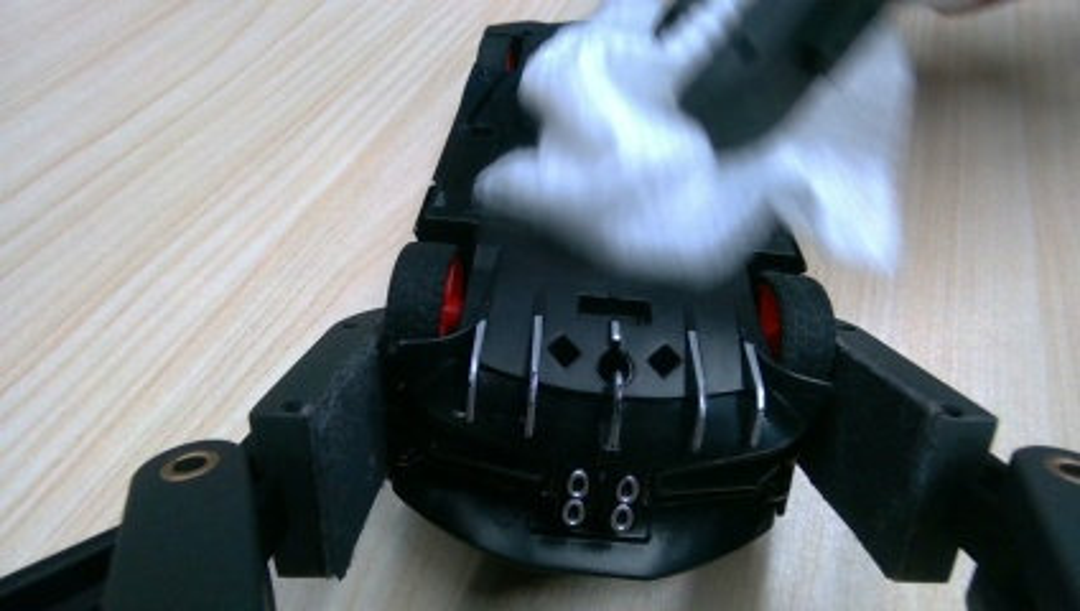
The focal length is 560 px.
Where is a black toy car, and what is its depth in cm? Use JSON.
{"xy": [604, 398], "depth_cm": 7.1}
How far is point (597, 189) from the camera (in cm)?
8.0
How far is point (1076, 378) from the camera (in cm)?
12.4
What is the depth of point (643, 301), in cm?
7.7
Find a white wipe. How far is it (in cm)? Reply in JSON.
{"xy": [666, 207], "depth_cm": 7.9}
